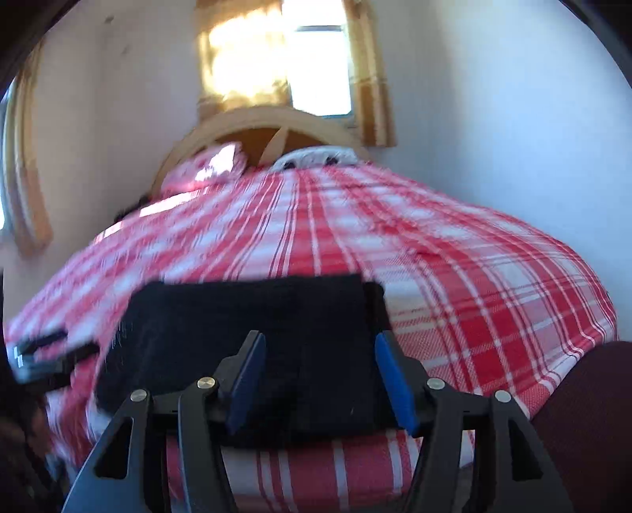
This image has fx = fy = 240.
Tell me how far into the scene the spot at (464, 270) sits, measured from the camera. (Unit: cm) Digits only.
27
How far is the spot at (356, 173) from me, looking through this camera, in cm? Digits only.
118
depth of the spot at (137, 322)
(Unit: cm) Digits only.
22
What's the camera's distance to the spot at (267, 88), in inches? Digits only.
58
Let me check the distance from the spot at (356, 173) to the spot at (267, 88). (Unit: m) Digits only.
1.14
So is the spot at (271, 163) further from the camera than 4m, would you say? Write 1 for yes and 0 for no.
0
